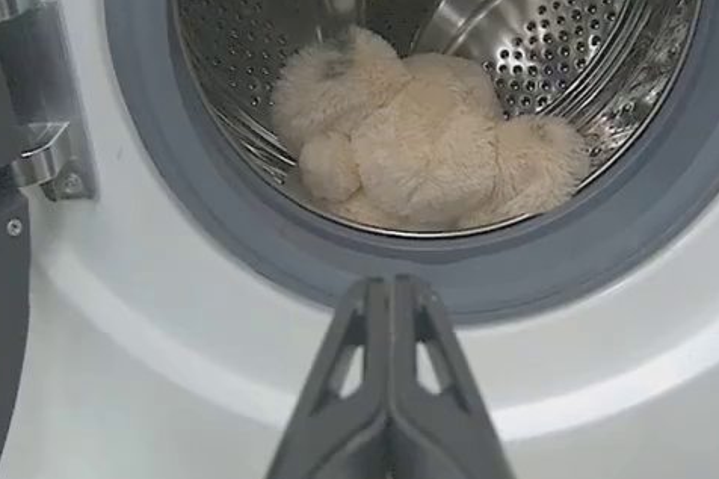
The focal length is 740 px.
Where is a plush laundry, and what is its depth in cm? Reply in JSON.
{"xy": [422, 138], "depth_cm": 48.4}
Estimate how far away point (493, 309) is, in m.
0.444
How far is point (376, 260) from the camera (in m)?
0.470
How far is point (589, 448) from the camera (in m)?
0.480
